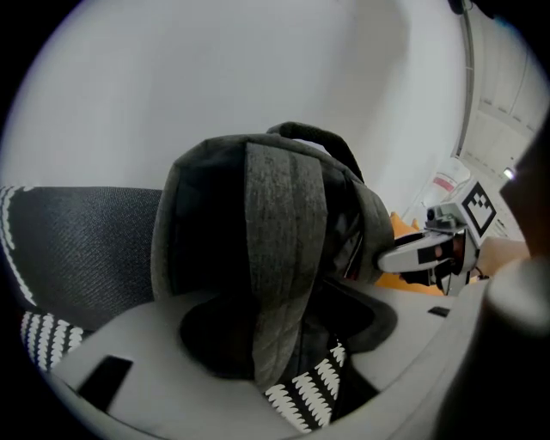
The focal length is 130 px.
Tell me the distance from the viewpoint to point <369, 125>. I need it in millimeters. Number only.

209

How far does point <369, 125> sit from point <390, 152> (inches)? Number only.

5

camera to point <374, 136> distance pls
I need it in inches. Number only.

9

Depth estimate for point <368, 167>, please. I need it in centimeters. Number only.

27

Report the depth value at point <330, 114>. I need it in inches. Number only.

7

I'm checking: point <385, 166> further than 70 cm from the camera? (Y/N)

N.

